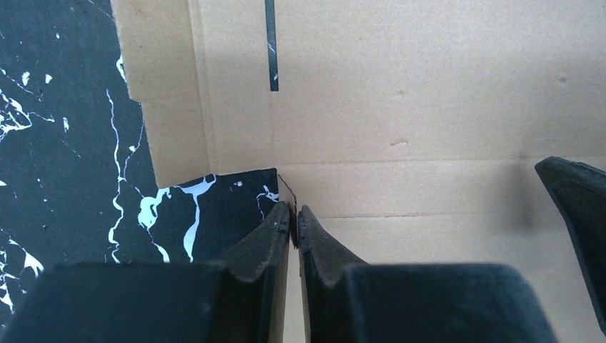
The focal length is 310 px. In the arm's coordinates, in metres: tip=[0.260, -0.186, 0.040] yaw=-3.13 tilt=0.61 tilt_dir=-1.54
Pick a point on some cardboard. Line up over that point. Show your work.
Cardboard: at (440, 91)
Going straight down, the gripper lands at: (293, 196)
Error right in the image ≈ 0.073 m
Error up in the image ≈ 0.056 m
Image right, in the arm's axes = (cos(yaw), sin(yaw)) = (cos(-3.13), sin(-3.13)) = (-1.000, -0.012)
Image up, in the arm's axes = (-sin(yaw), cos(yaw)) = (0.012, -1.000)
Move = error right × image right + error up × image up = 0.073 × (-1.000, -0.012) + 0.056 × (0.012, -1.000) = (-0.072, -0.057) m
New position = tip + move = (0.260, -0.186) + (-0.072, -0.057) = (0.188, -0.243) m
Length of the move = √((-0.072)² + (-0.057)²) = 0.092 m
Lined up before the move (within 0.02 m)? 0.092 ≥ 0.02, so no
